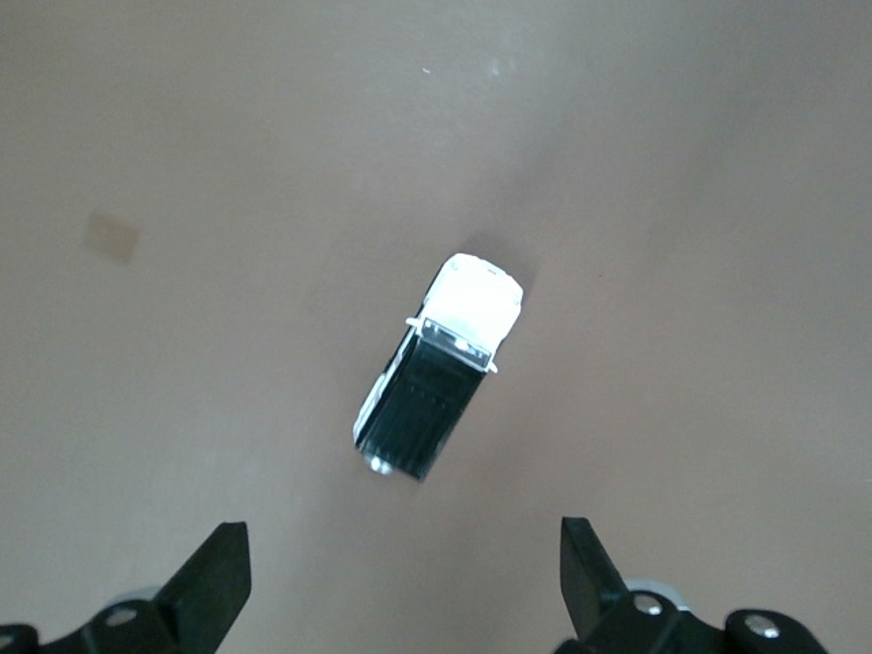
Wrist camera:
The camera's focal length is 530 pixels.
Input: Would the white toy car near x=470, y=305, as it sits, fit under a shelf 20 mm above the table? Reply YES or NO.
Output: NO
